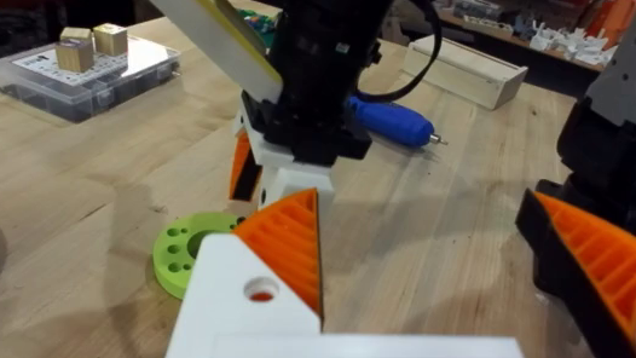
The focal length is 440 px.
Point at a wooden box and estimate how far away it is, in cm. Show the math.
Pixel: (110, 35)
Opposite edges: (109, 24), (112, 54)
Size in pixels = √((112 − 109)² + (54 − 24)²) = 30 px
Actual size ≈ 3.9 cm
Distance from the camera = focal length × actual size ÷ size in pixels = 440 × 3.9 ÷ 30 = 57.2 cm
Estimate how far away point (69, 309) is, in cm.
31.3
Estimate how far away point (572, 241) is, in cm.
13.5
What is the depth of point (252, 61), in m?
0.244
